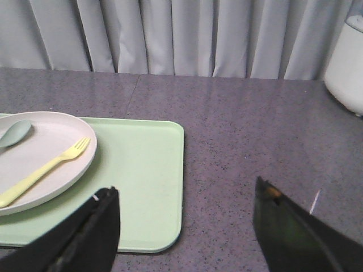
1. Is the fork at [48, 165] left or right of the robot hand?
For the fork at [48, 165], it's left.
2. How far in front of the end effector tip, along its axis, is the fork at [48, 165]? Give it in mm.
280 millimetres more.
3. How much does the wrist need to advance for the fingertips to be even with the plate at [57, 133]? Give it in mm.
It's 364 millimetres.
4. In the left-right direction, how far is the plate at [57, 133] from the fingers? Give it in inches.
From here, 8.7 inches left.
